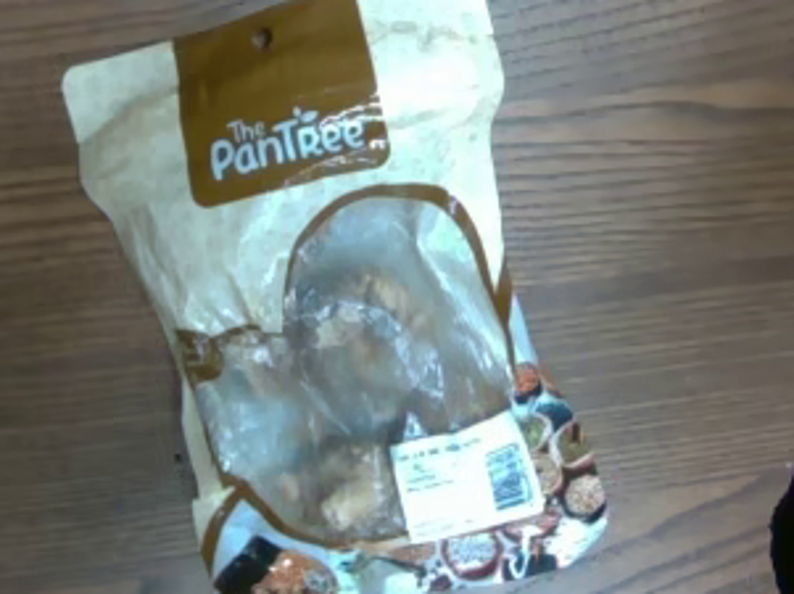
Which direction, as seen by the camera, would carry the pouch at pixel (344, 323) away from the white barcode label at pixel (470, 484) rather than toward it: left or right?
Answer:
Left
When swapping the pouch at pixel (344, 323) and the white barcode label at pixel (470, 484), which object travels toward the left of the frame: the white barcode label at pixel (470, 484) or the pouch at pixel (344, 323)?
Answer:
The white barcode label
